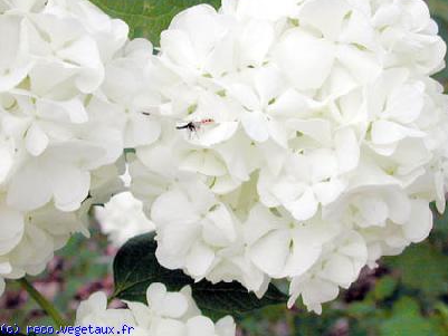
**Question:** Tell me how wide the white petal at (305, 58) is.
(a) 0.049 m
(b) 0.013 m
(c) 0.025 m
**Answer:** (b) 0.013 m

